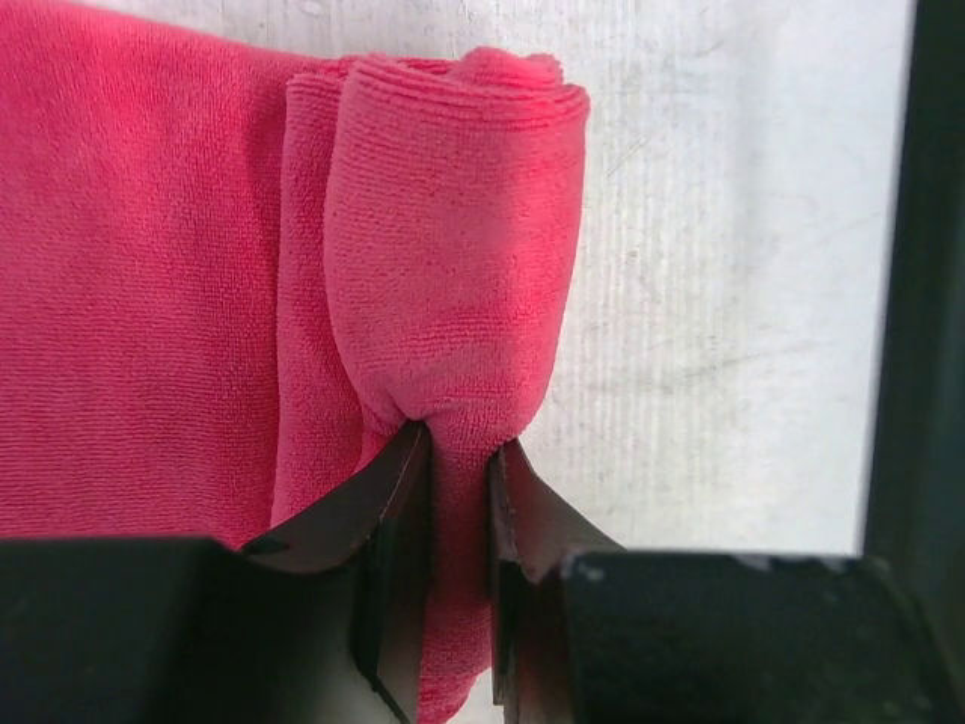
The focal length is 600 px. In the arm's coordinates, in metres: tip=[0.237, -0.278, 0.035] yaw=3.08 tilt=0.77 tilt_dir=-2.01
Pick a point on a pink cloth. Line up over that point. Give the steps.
Pink cloth: at (273, 257)
Going straight down, the gripper lands at: (436, 415)
Gap right in the image ≈ -0.042 m
Gap up in the image ≈ 0.044 m
Image right, in the arm's axes = (cos(yaw), sin(yaw)) = (cos(3.08), sin(3.08)) = (-0.998, 0.062)
Image up, in the arm's axes = (-sin(yaw), cos(yaw)) = (-0.062, -0.998)
Move = gap right × image right + gap up × image up = -0.042 × (-0.998, 0.062) + 0.044 × (-0.062, -0.998) = (0.039, -0.047) m
Target = tip + move = (0.237, -0.278) + (0.039, -0.047) = (0.276, -0.325) m
Distance to move = √(0.039² + (-0.047)²) = 0.061 m
Lined up before moving (within 0.02 m)? 0.061 ≥ 0.02, so no
